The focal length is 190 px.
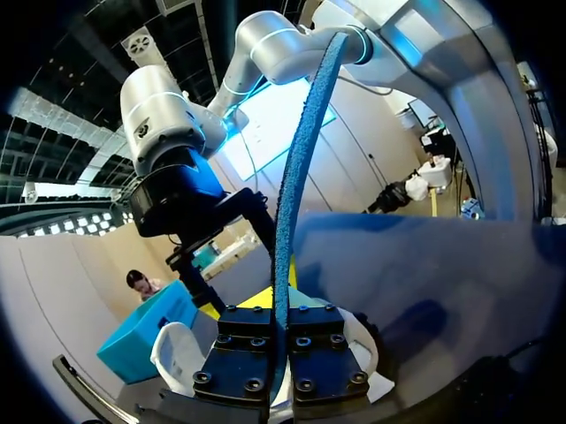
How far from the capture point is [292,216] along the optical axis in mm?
75

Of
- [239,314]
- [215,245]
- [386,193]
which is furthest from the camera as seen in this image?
[386,193]

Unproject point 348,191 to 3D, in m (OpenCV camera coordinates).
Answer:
(0.829, -0.315, 2.222)

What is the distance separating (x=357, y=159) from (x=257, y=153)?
1.304 metres

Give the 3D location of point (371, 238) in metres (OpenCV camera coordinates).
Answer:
(0.197, 0.047, 0.373)

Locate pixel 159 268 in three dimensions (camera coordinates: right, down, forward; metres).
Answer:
(-1.791, 0.760, 2.252)

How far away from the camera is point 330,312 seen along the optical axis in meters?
0.077

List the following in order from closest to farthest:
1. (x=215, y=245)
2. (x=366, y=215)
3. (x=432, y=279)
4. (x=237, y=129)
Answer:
1. (x=432, y=279)
2. (x=366, y=215)
3. (x=237, y=129)
4. (x=215, y=245)

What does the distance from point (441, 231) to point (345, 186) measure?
6.866ft

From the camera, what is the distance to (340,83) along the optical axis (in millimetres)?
1952

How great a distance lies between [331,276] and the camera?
0.346m

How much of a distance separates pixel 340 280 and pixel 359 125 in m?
2.371

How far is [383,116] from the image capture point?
2.044m

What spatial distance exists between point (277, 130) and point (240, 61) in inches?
51.31

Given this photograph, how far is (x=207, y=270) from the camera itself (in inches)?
67.18

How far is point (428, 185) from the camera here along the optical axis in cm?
170.4

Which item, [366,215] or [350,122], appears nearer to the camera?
[366,215]

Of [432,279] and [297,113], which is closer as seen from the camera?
[432,279]

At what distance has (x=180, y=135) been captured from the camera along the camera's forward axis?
0.546ft

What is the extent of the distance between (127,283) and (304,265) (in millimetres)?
1764

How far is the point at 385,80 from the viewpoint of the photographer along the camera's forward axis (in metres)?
0.347

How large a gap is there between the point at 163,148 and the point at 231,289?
22.13 inches
